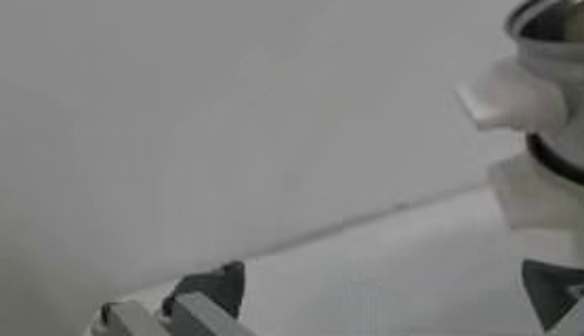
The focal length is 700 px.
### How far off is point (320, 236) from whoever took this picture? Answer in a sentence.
From where the picture was taken, point (320, 236) is about 0.753 meters away.

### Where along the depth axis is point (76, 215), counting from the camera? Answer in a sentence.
Measured from the camera, point (76, 215) is 0.763 meters away.

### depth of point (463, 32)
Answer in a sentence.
Point (463, 32) appears at a camera distance of 0.685 meters.

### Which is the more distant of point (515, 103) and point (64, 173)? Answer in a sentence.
Measured from the camera, the farther of point (515, 103) and point (64, 173) is point (64, 173).

